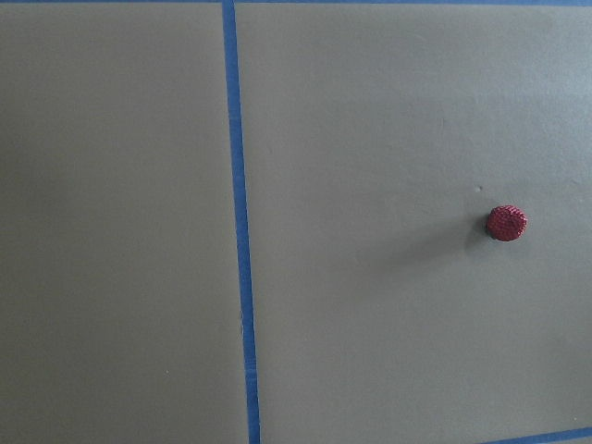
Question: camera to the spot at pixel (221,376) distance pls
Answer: 34.9 centimetres.

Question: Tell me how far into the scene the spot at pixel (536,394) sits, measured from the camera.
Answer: 39.0 centimetres.

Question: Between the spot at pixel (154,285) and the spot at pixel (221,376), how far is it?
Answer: 9.1 centimetres.

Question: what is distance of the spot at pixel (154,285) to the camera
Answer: 33.7 centimetres.

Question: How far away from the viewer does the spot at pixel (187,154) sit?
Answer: 33.3 centimetres.

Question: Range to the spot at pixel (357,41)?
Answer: 34.4 centimetres.

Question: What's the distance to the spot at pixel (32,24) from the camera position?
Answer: 31.1 centimetres.

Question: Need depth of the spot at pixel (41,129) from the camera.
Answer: 31.7 centimetres.

